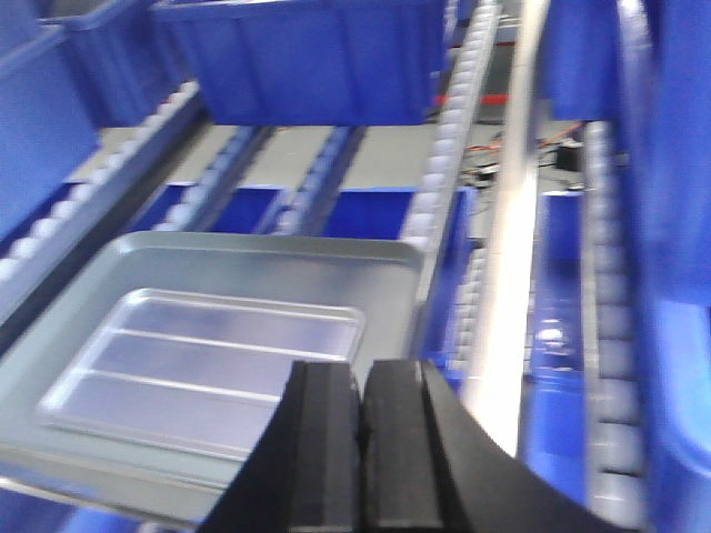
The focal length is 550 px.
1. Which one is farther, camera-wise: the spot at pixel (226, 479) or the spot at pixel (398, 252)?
spot at pixel (398, 252)
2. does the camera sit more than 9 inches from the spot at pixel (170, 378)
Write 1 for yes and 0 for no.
1
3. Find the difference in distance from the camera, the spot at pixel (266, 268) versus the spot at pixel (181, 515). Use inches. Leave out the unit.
8.4
